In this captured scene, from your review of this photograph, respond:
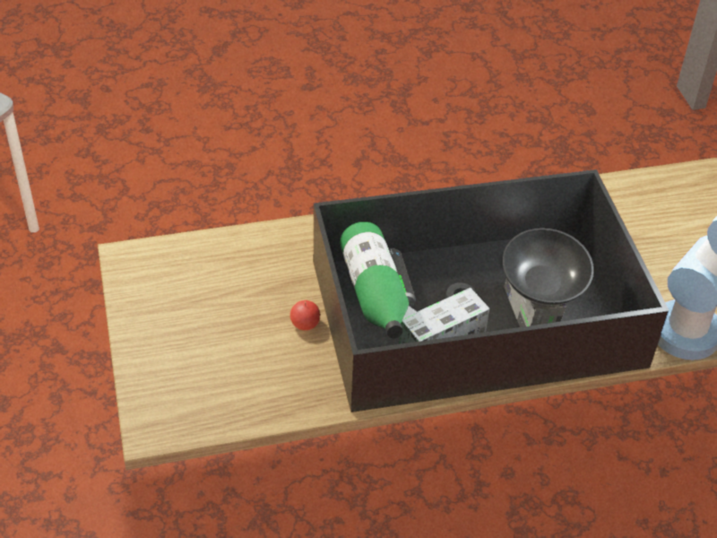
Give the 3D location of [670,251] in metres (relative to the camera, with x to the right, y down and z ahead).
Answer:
(0.672, -0.038, 2.580)

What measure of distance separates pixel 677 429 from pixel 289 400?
4.027 feet

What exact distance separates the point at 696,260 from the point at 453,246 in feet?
1.77

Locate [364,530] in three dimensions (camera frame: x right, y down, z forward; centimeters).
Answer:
(1.4, 61.3, 281.5)

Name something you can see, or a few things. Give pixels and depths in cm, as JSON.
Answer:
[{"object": "bowl", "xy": [547, 266], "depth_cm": 237.8}]

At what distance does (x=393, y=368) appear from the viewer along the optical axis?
7.176 feet

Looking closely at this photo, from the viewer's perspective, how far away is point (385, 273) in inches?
89.57

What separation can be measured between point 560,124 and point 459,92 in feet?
1.16

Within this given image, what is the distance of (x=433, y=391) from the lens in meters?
2.26

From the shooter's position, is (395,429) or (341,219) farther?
(395,429)

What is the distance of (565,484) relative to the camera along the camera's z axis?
292.0cm

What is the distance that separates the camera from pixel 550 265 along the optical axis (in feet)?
7.81

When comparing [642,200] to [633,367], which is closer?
[633,367]

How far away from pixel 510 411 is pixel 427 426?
222mm

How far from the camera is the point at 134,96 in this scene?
3909 millimetres

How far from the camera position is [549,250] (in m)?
2.38

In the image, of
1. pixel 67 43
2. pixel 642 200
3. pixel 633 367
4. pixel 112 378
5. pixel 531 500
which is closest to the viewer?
pixel 633 367

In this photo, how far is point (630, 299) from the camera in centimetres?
238.4
